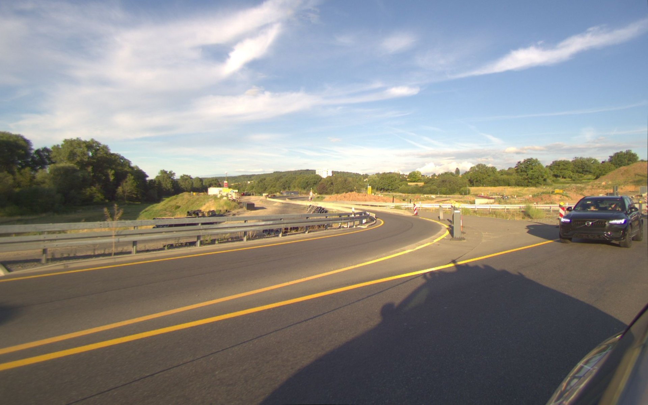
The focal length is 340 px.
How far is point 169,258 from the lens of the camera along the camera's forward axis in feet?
28.8

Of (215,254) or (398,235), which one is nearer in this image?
(215,254)

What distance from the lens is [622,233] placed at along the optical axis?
1096 cm

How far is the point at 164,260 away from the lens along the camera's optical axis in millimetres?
8461

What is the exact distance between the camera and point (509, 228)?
730 inches

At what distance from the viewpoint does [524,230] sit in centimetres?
1737

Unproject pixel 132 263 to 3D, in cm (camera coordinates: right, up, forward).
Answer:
(-450, -150, 805)

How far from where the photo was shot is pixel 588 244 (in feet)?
38.7

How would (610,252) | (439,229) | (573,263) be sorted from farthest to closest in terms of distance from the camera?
(439,229), (610,252), (573,263)

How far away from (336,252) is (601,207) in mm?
11748

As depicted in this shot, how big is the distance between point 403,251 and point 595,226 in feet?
22.7

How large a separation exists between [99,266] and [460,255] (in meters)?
9.07

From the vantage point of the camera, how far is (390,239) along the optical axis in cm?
1370

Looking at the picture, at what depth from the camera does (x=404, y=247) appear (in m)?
11.0

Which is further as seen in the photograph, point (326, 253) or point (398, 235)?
point (398, 235)

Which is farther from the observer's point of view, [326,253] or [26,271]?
[326,253]

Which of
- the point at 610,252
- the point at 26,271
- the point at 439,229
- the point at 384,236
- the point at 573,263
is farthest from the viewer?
the point at 439,229

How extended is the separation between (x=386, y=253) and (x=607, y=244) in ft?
27.2

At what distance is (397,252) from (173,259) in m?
6.25

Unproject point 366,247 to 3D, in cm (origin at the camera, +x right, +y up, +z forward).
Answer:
(152, -155, 1091)

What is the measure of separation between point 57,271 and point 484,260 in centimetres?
994

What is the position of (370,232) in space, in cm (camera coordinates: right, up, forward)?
(257, -163, 1700)

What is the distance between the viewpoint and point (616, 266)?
7.83 metres
